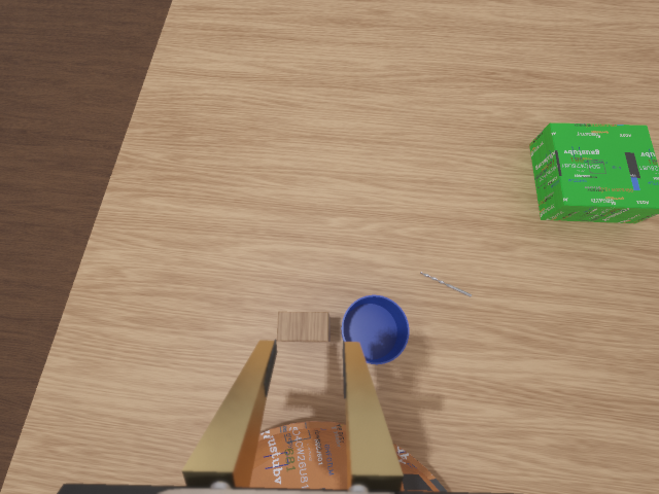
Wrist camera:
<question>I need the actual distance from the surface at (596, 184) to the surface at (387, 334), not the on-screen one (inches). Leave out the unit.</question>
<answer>10</answer>
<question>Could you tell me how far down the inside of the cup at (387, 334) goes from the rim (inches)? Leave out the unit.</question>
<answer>2</answer>
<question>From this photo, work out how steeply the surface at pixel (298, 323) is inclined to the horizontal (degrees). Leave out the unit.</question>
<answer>0</answer>
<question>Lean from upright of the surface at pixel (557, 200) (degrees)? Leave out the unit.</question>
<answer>0</answer>
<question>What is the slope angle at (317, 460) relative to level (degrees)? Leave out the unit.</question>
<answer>0</answer>
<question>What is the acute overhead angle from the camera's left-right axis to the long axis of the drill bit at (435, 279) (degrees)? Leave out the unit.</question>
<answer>27</answer>
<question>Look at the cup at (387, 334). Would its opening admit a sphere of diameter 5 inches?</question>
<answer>no</answer>
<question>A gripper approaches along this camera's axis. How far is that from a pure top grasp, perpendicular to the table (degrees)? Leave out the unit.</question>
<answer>17</answer>
